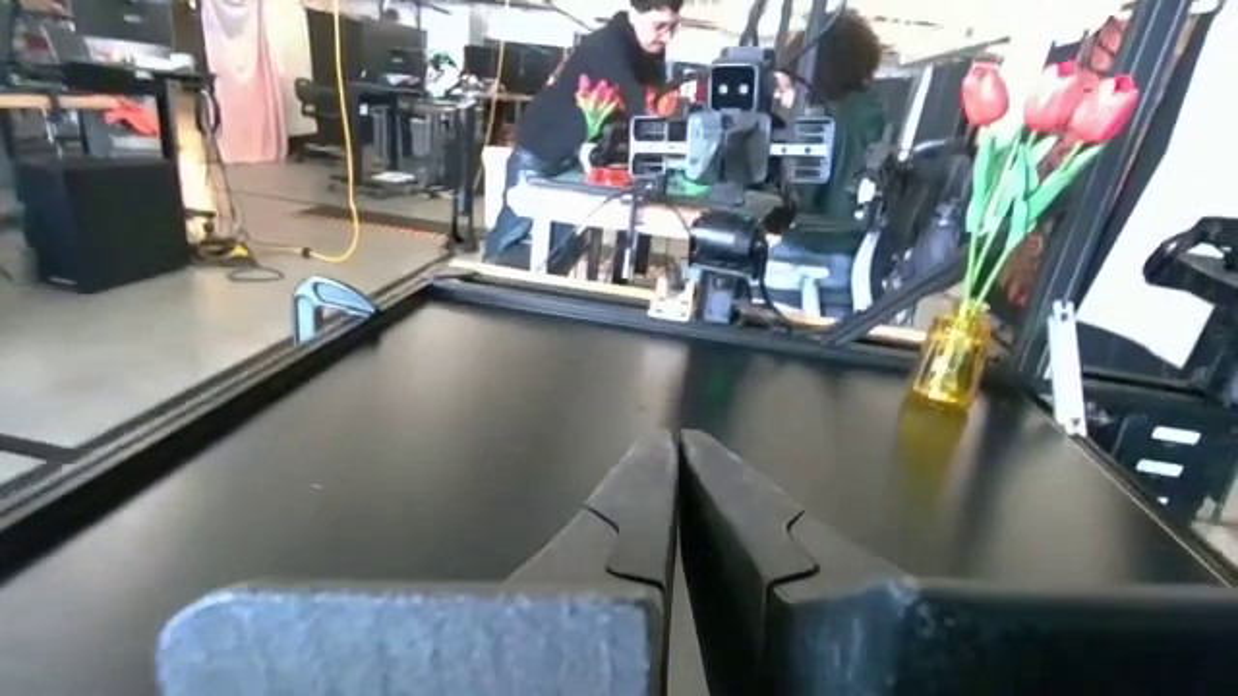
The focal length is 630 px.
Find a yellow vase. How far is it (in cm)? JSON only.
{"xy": [948, 374], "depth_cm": 63.5}
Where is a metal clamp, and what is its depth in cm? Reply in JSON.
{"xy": [320, 296], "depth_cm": 66.1}
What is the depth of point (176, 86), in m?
3.86
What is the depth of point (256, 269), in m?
3.52
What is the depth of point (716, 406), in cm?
59.0
